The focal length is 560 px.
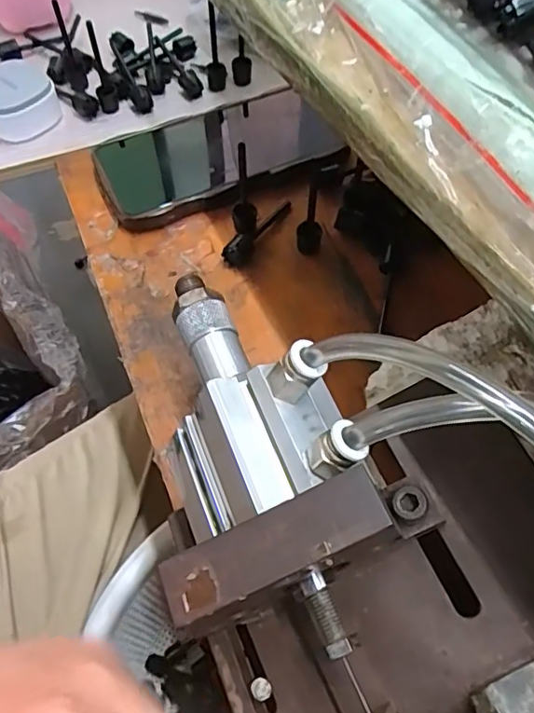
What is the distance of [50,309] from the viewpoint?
64.4 cm

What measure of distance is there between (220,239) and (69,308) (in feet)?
2.482

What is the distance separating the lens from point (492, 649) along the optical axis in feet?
0.646

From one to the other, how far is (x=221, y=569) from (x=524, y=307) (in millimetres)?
115

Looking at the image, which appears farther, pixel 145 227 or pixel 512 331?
pixel 145 227

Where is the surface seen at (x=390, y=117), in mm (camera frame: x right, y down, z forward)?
(42, -82, 191)

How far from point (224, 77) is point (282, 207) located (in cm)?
14.5

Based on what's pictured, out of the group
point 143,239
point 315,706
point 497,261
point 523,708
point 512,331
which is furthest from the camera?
point 143,239

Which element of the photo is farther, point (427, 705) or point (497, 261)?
point (427, 705)

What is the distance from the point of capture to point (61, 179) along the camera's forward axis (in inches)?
14.98

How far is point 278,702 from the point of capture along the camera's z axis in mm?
209

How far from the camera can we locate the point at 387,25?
0.658ft

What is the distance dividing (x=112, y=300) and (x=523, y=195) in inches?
9.37

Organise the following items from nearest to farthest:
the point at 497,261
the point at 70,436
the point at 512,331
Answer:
the point at 497,261 < the point at 512,331 < the point at 70,436

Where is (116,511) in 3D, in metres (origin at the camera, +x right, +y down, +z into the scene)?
(-0.117, 0.120, 0.429)

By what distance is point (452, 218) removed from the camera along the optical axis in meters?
0.172

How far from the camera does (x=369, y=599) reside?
0.212m

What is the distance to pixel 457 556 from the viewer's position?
21.1 centimetres

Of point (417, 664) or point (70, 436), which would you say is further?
point (70, 436)

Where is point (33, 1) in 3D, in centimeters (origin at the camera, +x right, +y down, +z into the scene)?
(-21.1, -32.0, 50.4)

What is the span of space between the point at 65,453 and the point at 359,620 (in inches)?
12.46

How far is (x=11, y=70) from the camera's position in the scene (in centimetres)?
40.2
